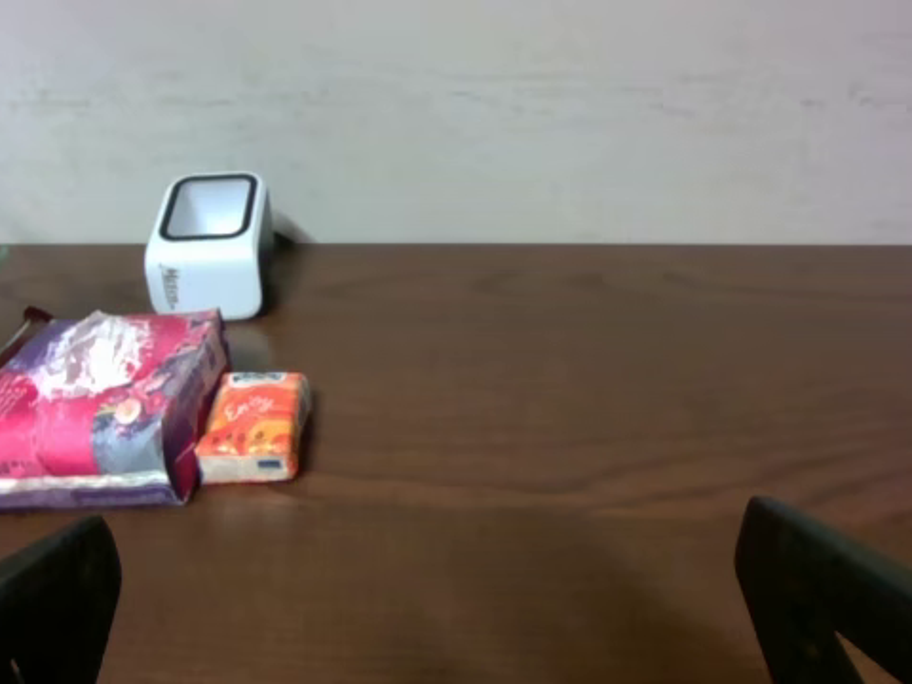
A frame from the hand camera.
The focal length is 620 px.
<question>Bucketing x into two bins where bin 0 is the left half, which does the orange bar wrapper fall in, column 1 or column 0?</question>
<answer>column 0</answer>
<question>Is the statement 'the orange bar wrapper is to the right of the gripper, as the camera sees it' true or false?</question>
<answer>false</answer>
